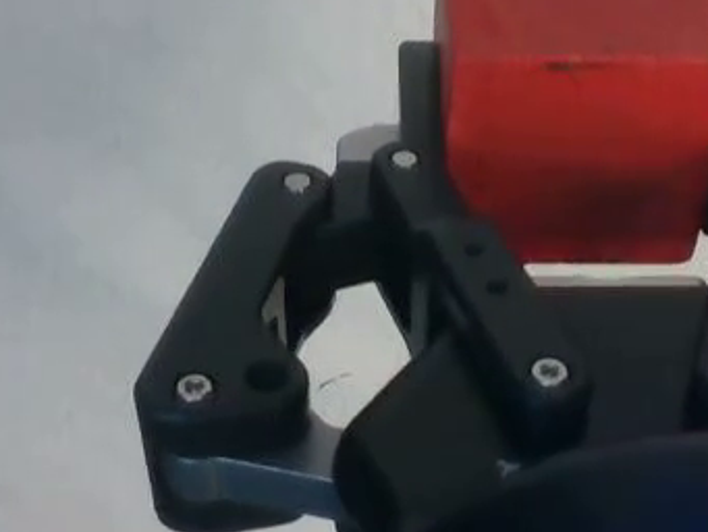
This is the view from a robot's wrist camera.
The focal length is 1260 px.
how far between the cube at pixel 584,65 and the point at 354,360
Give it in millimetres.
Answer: 381
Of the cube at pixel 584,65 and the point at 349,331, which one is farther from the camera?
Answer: point at 349,331
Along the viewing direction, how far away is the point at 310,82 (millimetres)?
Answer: 441
